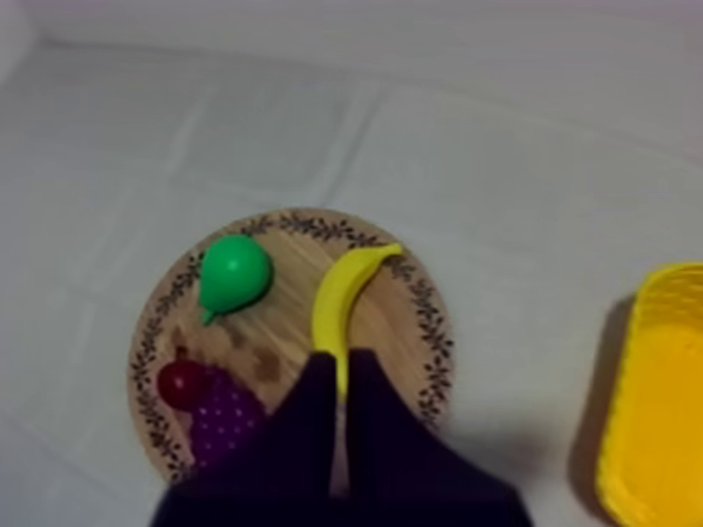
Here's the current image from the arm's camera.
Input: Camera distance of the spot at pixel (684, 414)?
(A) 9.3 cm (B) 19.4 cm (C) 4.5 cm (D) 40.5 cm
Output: (D)
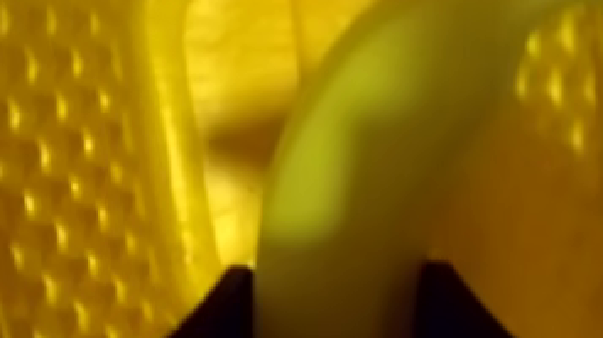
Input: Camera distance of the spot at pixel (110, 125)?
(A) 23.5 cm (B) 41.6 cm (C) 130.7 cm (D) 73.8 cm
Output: (A)
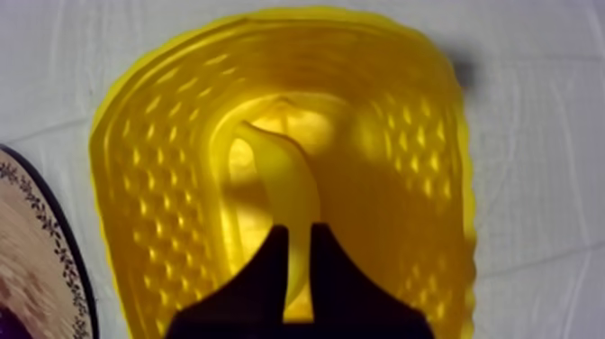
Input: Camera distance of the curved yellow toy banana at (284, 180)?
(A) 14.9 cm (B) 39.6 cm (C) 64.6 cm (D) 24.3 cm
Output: (D)
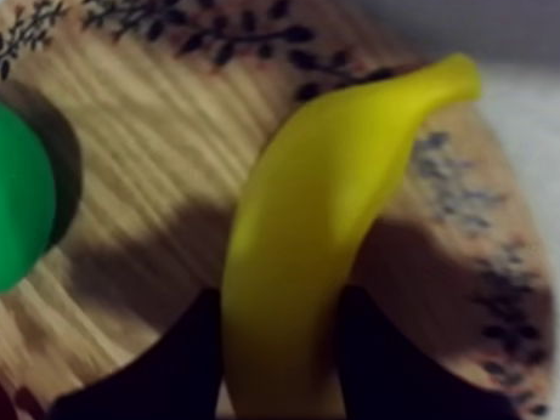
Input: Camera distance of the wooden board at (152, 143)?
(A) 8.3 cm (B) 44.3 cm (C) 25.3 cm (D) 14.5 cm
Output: (D)
